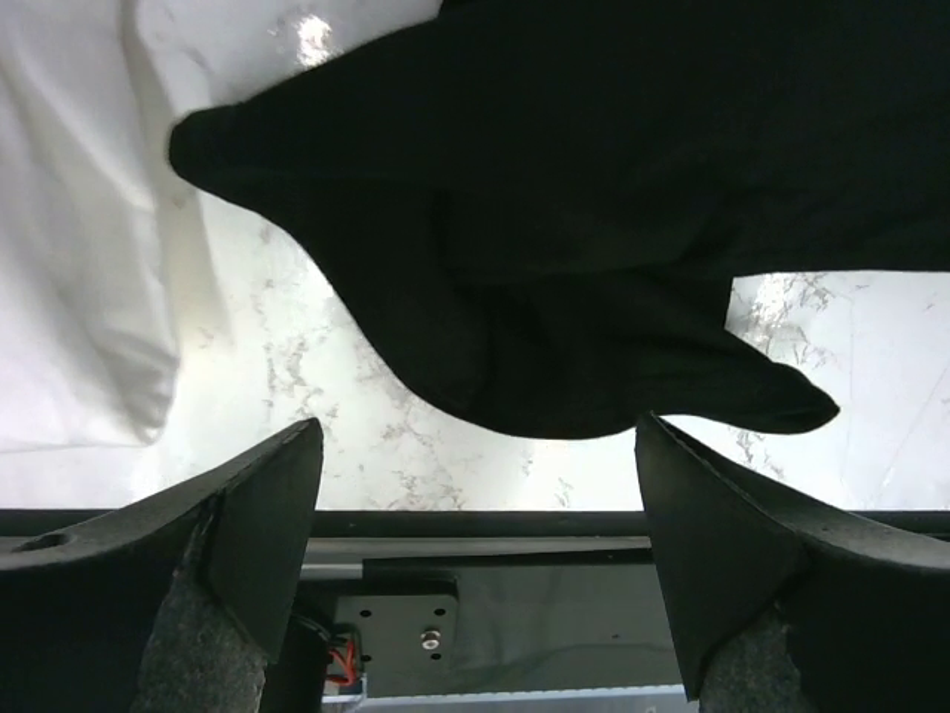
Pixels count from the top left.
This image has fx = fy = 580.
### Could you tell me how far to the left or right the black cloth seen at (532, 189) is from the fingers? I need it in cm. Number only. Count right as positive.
+1.8

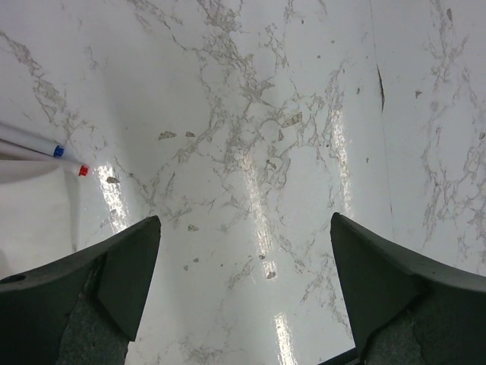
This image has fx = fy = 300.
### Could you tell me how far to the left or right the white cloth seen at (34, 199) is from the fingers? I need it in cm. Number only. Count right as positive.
-15.0

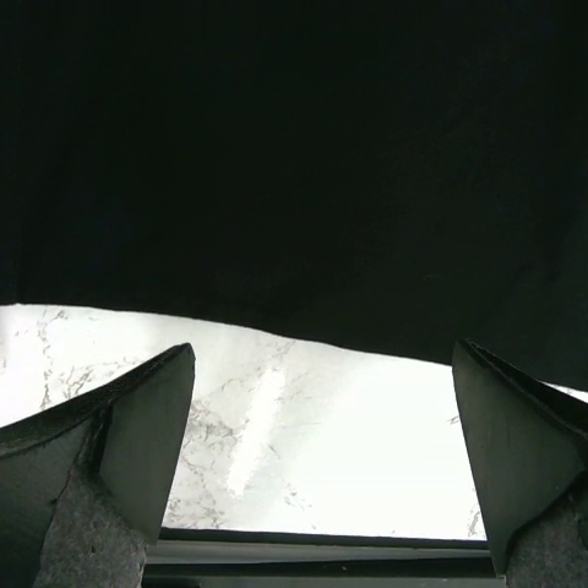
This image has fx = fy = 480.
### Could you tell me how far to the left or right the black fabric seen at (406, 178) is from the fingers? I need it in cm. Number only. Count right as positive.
+2.9

